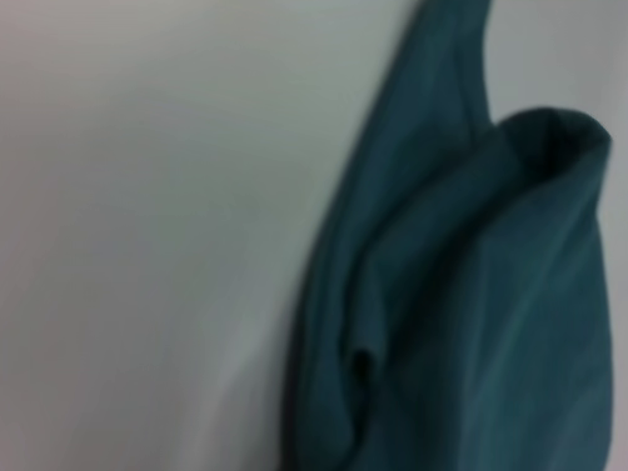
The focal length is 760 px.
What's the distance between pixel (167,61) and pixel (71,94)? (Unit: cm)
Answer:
About 2.5 cm.
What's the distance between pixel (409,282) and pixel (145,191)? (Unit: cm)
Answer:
About 11.2 cm.
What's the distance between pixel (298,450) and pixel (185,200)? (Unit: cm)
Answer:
About 7.6 cm.
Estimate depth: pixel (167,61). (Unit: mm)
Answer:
Estimated at 141 mm.
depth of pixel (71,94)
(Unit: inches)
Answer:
Pixel (71,94) sits about 4.7 in away.
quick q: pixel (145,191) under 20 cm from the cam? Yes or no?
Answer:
yes
